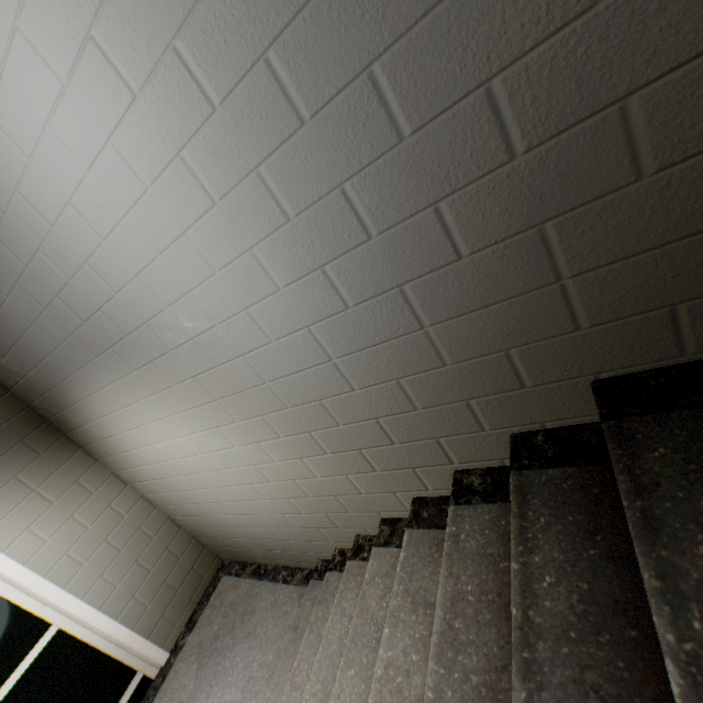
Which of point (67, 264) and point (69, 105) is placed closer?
point (69, 105)

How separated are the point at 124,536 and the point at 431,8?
12.6ft

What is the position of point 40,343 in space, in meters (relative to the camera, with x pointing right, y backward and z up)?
(-1.84, -2.08, 0.05)

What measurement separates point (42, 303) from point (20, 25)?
1.26m

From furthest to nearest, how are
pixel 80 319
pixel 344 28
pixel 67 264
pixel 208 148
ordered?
pixel 80 319 > pixel 67 264 > pixel 208 148 > pixel 344 28

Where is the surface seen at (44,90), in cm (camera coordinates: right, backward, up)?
(-95, -108, 80)

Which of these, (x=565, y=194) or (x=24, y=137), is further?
(x=24, y=137)

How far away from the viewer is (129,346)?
1790 millimetres

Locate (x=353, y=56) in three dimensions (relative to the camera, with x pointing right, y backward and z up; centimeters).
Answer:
(0, -78, 66)

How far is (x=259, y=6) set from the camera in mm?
785

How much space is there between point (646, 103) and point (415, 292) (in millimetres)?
624

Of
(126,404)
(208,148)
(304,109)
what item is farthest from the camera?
(126,404)

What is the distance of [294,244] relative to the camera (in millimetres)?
1119

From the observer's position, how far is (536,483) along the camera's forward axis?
3.59 feet

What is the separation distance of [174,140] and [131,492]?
10.4ft

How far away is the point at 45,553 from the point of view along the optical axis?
2600 millimetres

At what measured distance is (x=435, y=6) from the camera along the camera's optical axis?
2.28ft

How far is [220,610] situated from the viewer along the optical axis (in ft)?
10.1

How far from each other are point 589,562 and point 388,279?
91cm

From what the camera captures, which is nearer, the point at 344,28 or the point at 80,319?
the point at 344,28

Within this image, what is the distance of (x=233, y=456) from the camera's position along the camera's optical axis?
7.03ft

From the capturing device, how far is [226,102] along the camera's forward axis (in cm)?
93

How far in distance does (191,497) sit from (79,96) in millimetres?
2643
